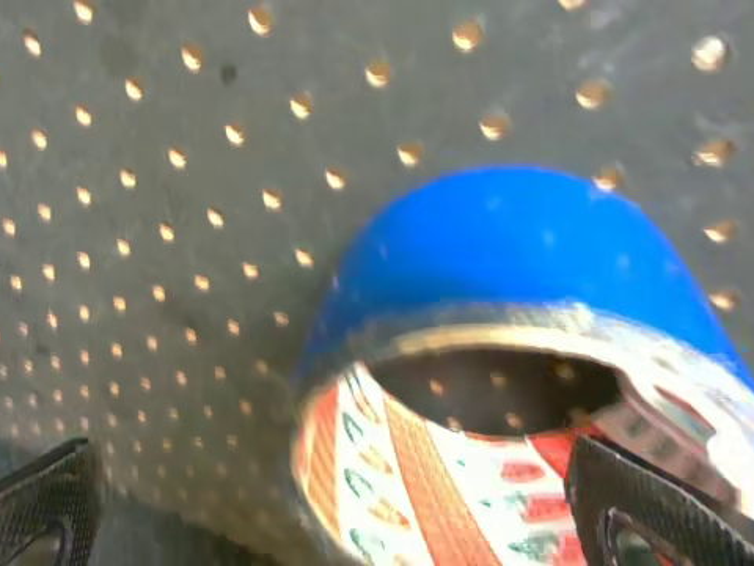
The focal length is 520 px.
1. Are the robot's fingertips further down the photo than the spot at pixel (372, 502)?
no
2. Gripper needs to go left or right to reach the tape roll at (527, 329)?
right
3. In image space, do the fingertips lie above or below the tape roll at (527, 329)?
below
